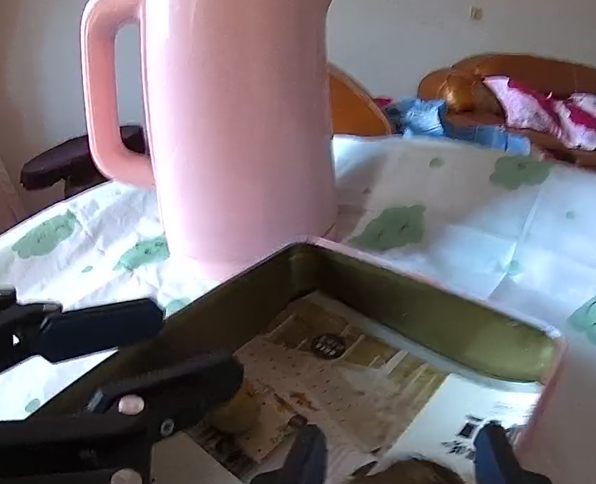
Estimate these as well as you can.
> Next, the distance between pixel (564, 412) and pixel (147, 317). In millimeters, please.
195 millimeters
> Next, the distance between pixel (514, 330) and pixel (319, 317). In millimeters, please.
110 millimeters
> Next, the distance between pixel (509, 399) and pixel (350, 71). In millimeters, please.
2492 millimeters
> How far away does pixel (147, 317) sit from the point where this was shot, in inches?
6.7 inches from the camera.
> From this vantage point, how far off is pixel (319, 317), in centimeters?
Close to 24.4 centimeters.
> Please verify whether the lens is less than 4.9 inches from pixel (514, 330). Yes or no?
no
